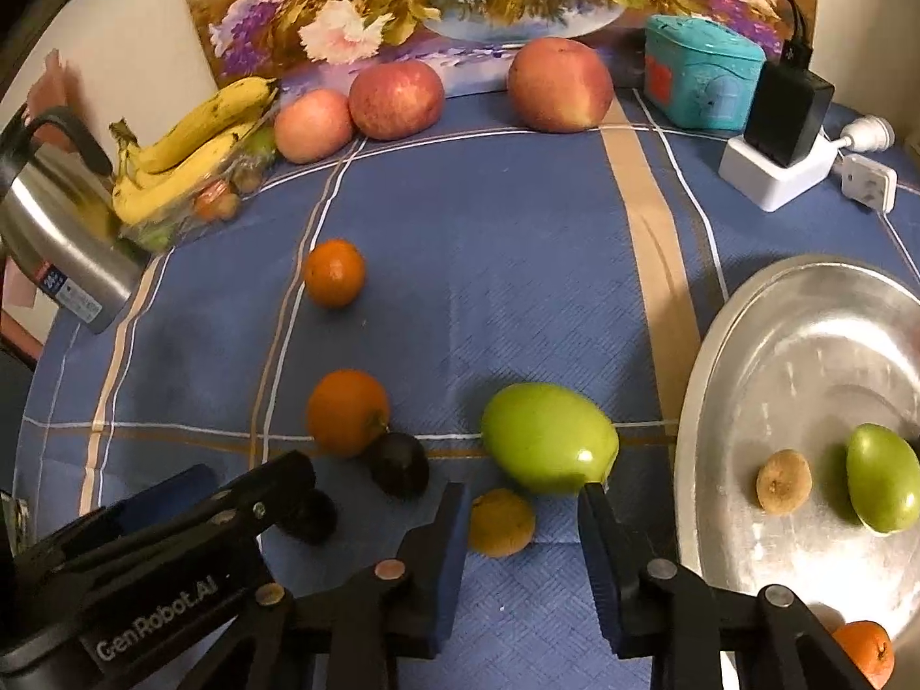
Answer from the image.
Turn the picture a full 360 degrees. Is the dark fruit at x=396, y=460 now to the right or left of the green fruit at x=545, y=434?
Left
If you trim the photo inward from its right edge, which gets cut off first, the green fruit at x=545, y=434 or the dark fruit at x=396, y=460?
The green fruit
